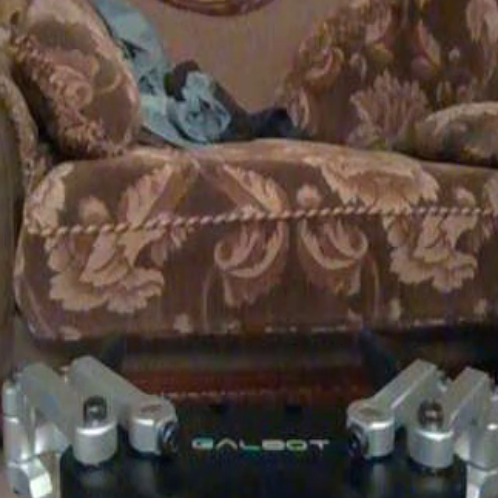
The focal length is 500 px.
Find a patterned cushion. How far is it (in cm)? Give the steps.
Location: (409, 50)
Endpoints: (292, 116), (497, 4)
Apparent span = sqrt((497 - 292)^2 + (116 - 4)^2) = 234 px
Actual span ≈ 75.2 cm
Depth = focal length * actual span / apparent span = 500 * 75.2 / 234 = 160.7 cm
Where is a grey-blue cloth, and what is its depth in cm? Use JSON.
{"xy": [198, 119], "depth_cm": 139.0}
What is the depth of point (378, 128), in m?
1.515
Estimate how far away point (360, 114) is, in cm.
150.2
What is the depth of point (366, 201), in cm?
93.0
